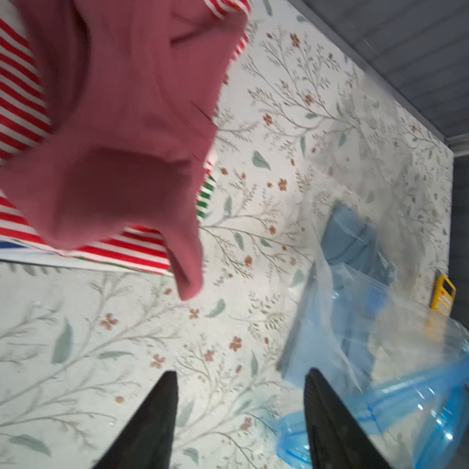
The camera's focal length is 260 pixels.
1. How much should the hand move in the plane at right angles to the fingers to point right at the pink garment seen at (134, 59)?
left: 79mm and up: 109mm
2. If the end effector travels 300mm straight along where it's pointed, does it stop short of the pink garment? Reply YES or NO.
NO
